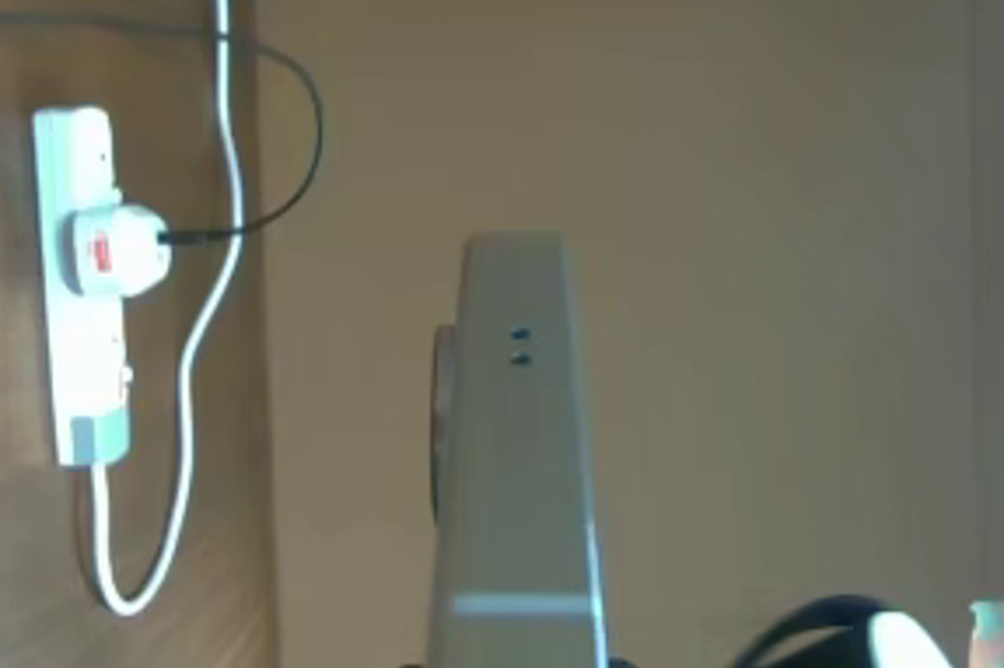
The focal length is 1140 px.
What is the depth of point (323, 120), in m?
1.022
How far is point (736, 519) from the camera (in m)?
1.040
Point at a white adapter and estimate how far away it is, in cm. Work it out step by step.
Location: (103, 250)
Endpoints: (95, 109), (118, 458)
Apparent size = √((118 − 95)² + (458 − 109)²) = 350 px
Actual size ≈ 20.3 cm
Depth = focal length × actual size ÷ apparent size = 1140 × 20.3 ÷ 350 = 66.1 cm
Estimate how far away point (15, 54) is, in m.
0.603
